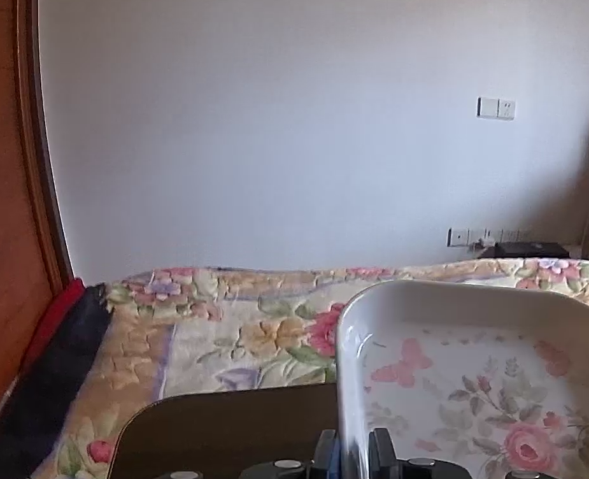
> What is the direct line distance between the spot seen at x=228, y=425 and the point at x=408, y=183?
Roughly 1.71 m in a straight line.
> Could you check which is nearer to the camera, the spot seen at x=228, y=425 or the point at x=406, y=253?
I'd say the spot seen at x=228, y=425.
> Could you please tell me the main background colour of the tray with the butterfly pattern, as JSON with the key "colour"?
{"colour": "white"}
> distance camera the point at x=533, y=141
1.80 m from the camera.
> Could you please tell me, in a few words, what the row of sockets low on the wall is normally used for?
Plugging in electrical devices
> Let me know the depth of the point at x=360, y=14.
That's 1.66 m.
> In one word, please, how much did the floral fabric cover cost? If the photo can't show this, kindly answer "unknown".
Unknown
